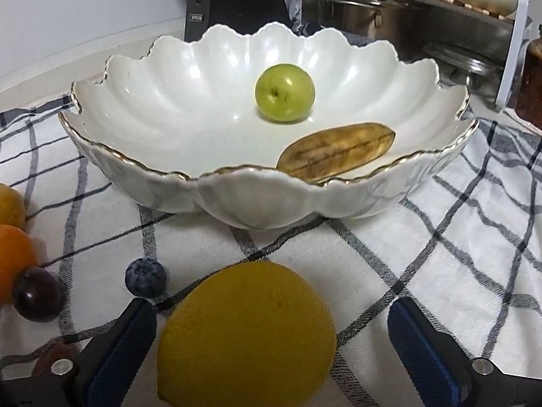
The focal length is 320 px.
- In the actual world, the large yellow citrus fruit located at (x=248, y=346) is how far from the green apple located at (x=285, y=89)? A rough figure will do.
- Best guess: 20 centimetres.
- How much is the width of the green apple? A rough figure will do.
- About 5 centimetres across.
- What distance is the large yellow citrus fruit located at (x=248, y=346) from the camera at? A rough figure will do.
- About 8 centimetres from the camera.
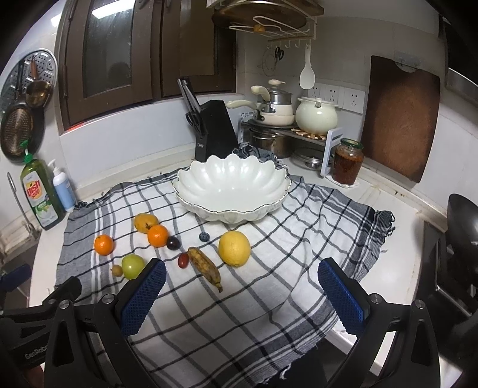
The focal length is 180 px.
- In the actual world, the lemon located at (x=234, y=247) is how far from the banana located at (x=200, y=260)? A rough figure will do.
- Best guess: 6 centimetres.
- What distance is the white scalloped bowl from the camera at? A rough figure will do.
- About 51 centimetres from the camera.
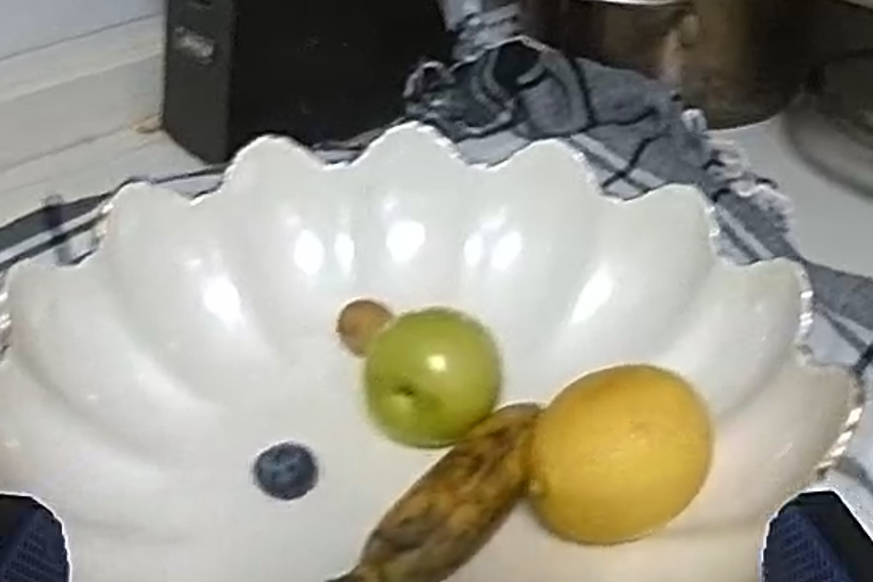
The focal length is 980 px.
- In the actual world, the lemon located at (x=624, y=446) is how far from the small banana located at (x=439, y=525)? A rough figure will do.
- Best guess: 6 centimetres.
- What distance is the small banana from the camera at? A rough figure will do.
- About 28 centimetres from the camera.
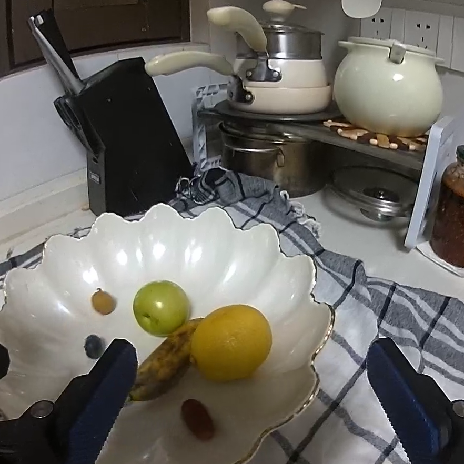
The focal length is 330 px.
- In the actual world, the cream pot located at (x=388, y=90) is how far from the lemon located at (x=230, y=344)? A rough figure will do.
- Best guess: 35 centimetres.
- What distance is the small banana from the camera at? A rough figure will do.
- About 22 centimetres from the camera.
